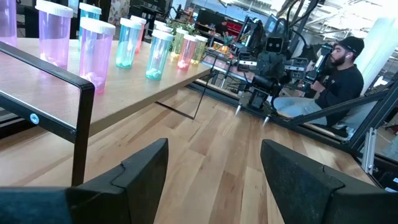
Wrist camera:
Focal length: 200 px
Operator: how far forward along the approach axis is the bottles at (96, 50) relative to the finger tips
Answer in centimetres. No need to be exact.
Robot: 8 centimetres
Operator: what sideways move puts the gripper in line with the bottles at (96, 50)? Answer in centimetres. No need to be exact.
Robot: Left by 10 centimetres
